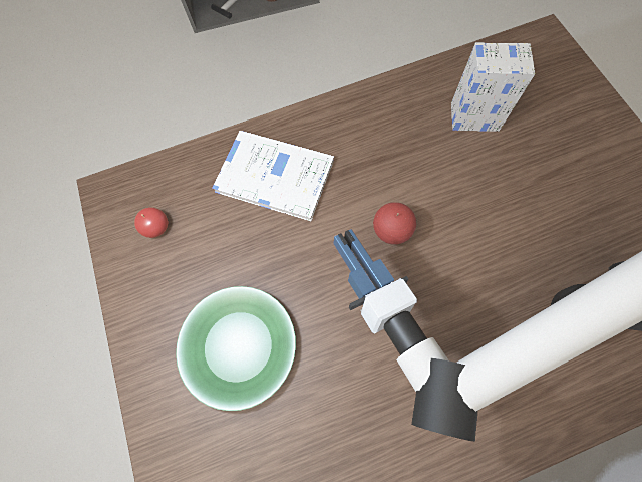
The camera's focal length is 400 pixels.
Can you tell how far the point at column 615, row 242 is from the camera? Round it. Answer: 77 centimetres
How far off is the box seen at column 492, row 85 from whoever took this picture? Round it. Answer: 74 centimetres
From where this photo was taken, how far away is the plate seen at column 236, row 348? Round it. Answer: 73 centimetres
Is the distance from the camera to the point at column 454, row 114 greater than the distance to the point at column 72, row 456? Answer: no
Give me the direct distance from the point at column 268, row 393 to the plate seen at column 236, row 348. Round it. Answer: 10 centimetres
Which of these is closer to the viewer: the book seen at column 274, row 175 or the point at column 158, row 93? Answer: the book seen at column 274, row 175
